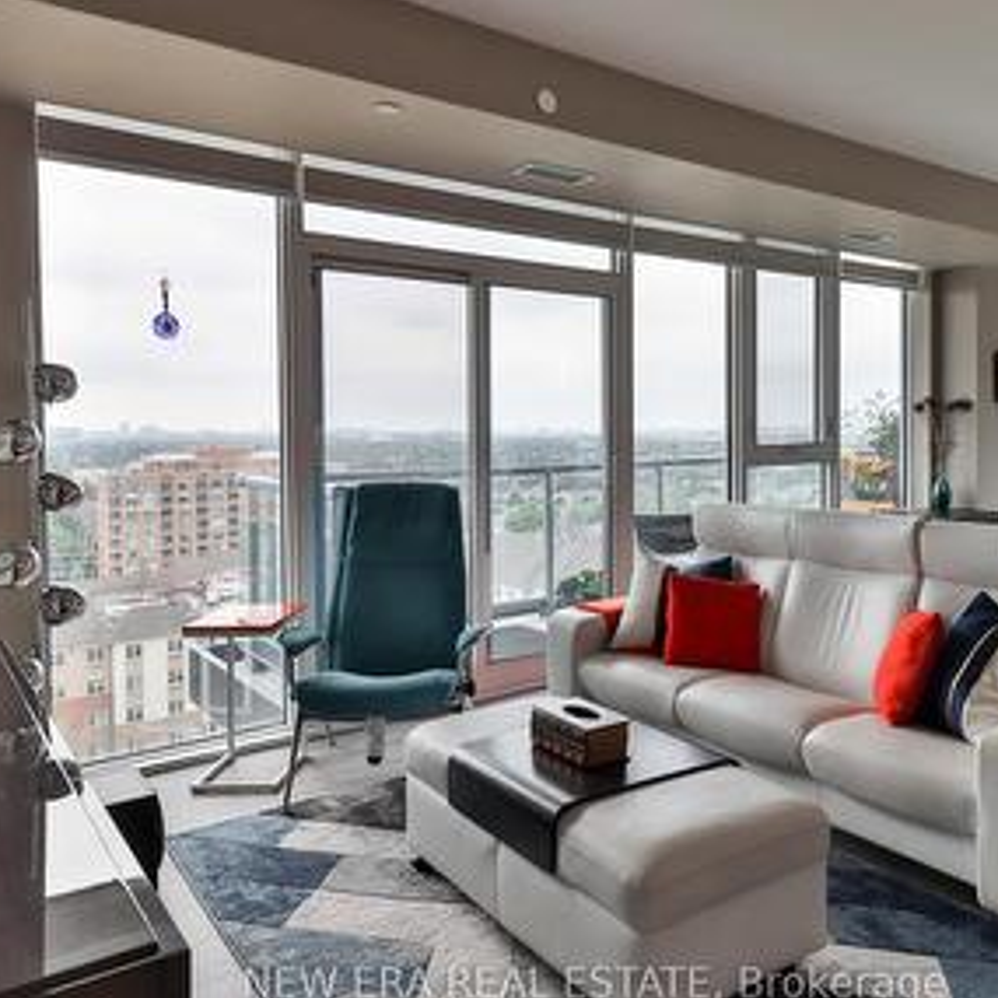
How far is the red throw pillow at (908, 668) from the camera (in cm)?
292.4
